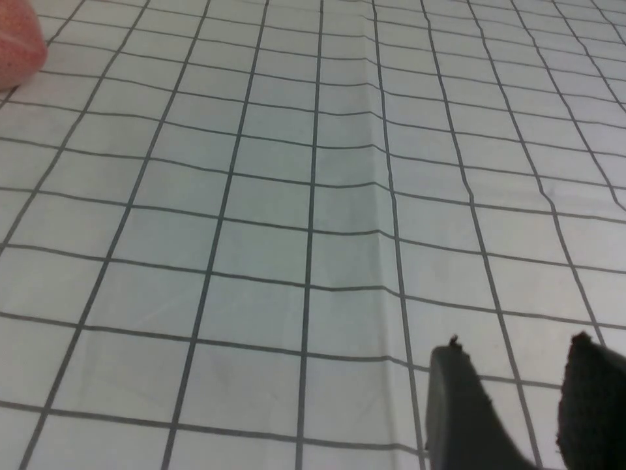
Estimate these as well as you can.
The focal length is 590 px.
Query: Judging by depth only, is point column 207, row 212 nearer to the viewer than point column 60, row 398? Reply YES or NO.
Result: NO
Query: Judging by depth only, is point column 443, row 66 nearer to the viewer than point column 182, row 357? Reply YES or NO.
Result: NO
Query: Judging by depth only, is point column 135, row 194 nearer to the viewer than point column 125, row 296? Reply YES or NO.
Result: NO
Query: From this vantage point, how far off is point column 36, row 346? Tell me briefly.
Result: In camera coordinates, point column 36, row 346 has a depth of 0.241m.
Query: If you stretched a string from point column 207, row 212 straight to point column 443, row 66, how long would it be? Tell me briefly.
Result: distance from point column 207, row 212 to point column 443, row 66 is roughly 0.259m
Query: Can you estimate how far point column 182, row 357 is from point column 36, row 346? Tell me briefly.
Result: distance from point column 36, row 346 to point column 182, row 357 is roughly 0.060m
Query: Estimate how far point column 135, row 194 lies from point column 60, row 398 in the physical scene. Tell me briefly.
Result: The distance separating point column 60, row 398 and point column 135, row 194 is roughly 0.125m.
